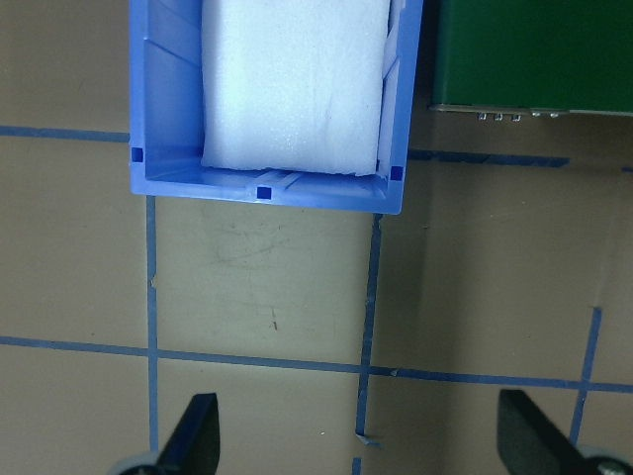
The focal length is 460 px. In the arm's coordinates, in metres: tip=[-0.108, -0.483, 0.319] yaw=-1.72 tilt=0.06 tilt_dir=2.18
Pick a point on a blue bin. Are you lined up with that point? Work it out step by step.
Blue bin: pixel (165, 71)
Where the gripper would land: (347, 244)
Error right in the picture ~ -0.140 m
Error up in the picture ~ 0.158 m
Picture right, in the arm's axes = (cos(yaw), sin(yaw)) = (cos(-1.72), sin(-1.72)) = (-0.149, -0.989)
Picture up, in the arm's axes = (-sin(yaw), cos(yaw)) = (0.989, -0.149)
Move = error right * picture right + error up * picture up = -0.140 * (-0.149, -0.989) + 0.158 * (0.989, -0.149) = (0.177, 0.115) m
Goal = tip + move = (-0.108, -0.483) + (0.177, 0.115) = (0.069, -0.368) m
Distance to move = sqrt(0.177**2 + 0.115**2) = 0.211 m
Lined up (within 0.02 m)? 0.211 >= 0.02, so no
